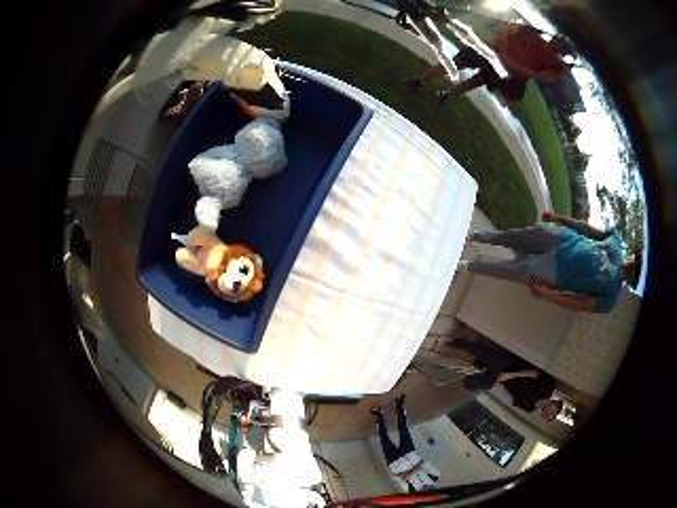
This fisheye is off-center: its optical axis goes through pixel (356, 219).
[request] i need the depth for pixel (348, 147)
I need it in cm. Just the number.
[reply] 18.3
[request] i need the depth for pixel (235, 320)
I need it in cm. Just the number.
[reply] 19.5
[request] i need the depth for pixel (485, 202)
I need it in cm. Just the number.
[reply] 148.2
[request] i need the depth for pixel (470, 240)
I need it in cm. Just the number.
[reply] 137.4
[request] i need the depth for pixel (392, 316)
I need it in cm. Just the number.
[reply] 34.0
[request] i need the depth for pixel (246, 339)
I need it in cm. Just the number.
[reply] 17.4
